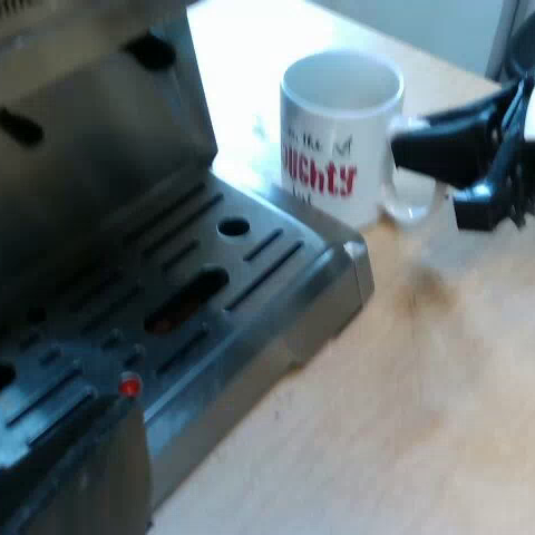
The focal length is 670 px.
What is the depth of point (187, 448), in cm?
32.5
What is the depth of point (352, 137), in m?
0.430
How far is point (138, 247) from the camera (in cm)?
37.8
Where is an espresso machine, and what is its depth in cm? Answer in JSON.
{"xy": [146, 292], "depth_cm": 35.7}
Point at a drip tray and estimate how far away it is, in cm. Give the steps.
Pixel: (220, 284)
Edges: (71, 270), (226, 432)
Span in pixels = sqrt((226 - 71)^2 + (432 - 270)^2) = 224 px
Actual span ≈ 12.0 cm
Distance from the camera = focal length * actual span / span in pixels = 670 * 12.0 / 224 = 35.9 cm
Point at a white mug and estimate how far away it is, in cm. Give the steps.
Pixel: (341, 95)
Edges: (359, 52), (365, 226)
Span in pixels = sqrt((365 - 359)^2 + (226 - 52)^2) = 174 px
Actual span ≈ 12.0 cm
Distance from the camera = focal length * actual span / span in pixels = 670 * 12.0 / 174 = 46.2 cm
